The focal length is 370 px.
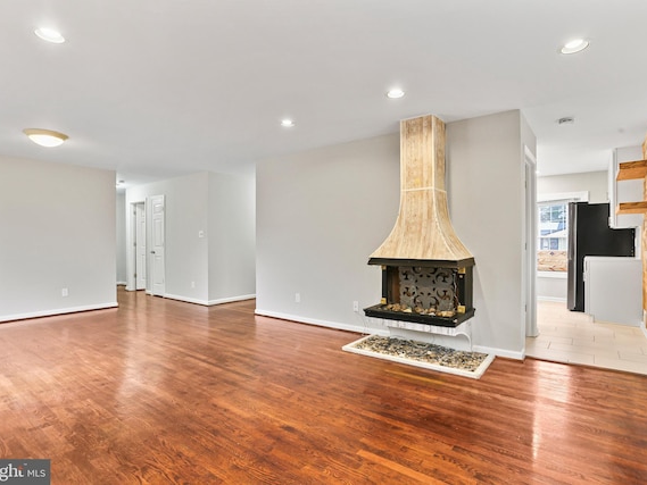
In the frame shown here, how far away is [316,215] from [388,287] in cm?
155

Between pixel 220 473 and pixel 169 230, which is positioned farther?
pixel 169 230

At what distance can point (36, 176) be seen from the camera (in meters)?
5.83

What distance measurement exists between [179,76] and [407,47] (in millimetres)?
1710

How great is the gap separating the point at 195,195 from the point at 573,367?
6242 millimetres

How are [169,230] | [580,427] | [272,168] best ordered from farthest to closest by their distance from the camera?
[169,230]
[272,168]
[580,427]

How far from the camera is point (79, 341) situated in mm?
4390

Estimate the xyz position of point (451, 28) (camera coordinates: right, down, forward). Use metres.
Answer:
(0.77, -1.28, 2.19)

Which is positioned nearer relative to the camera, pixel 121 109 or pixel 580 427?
pixel 580 427

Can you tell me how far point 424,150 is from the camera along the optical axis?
3721mm

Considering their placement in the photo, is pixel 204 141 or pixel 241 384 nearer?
pixel 241 384

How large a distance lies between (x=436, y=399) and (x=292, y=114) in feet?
9.38

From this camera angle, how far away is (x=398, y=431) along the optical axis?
7.36 feet

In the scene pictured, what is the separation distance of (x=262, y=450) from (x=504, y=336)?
8.57ft

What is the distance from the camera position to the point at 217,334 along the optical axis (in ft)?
15.2

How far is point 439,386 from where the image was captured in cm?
290

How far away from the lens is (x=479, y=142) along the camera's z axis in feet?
12.2

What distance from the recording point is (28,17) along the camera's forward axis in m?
2.12

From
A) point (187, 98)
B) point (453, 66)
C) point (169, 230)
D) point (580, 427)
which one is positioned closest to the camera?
point (580, 427)

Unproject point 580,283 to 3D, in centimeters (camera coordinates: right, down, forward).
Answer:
(411, 65, 577)

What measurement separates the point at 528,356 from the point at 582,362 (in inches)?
17.8

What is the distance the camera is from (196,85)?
3022 mm

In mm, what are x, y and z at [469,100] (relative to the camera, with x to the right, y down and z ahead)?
(1314, -1281, 3290)
